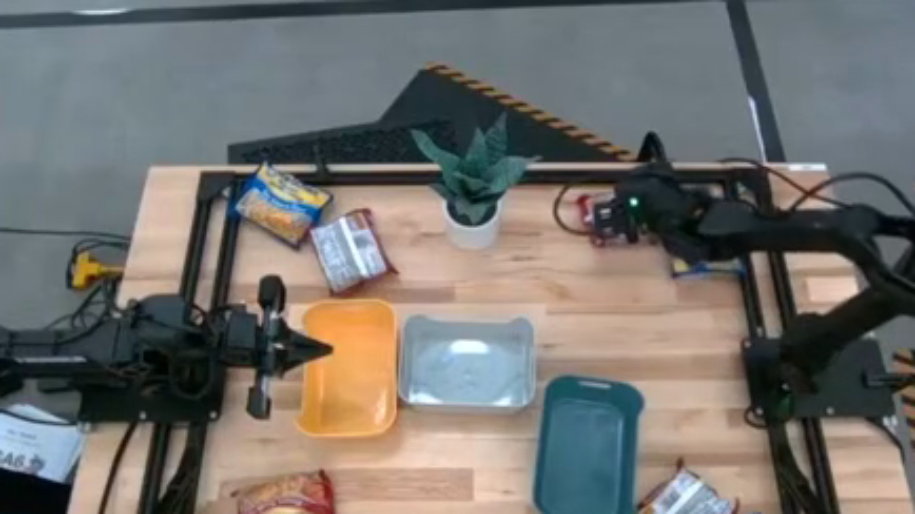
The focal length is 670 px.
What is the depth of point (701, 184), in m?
1.021
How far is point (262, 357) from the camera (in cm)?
86.1
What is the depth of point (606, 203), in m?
1.013
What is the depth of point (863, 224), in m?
0.705
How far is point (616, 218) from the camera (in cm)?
101.4
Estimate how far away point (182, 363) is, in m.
0.866
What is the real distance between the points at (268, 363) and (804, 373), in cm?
71.5
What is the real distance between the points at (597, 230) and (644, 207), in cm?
13.0
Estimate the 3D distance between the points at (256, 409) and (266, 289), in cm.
15.8
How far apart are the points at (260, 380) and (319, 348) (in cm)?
8.4
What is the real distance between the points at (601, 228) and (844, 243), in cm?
36.8
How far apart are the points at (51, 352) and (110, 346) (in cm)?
7.7
